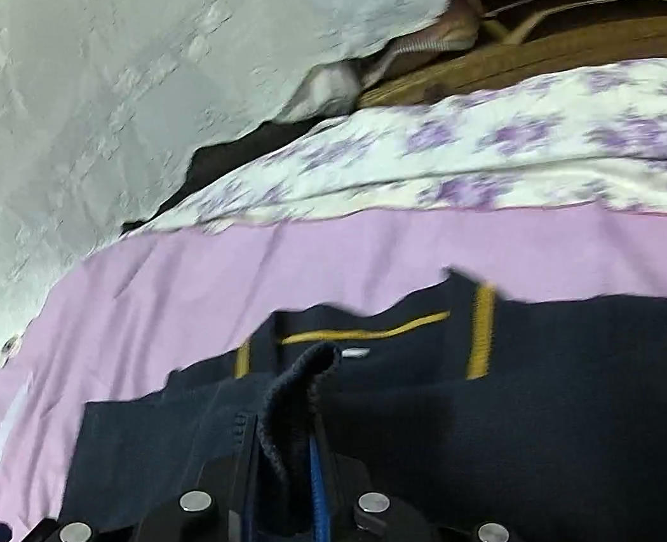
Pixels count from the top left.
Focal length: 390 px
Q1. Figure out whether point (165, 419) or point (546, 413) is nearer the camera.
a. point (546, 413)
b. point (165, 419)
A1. a

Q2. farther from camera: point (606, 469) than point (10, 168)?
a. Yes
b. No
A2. b

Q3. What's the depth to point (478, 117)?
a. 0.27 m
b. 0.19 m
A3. a

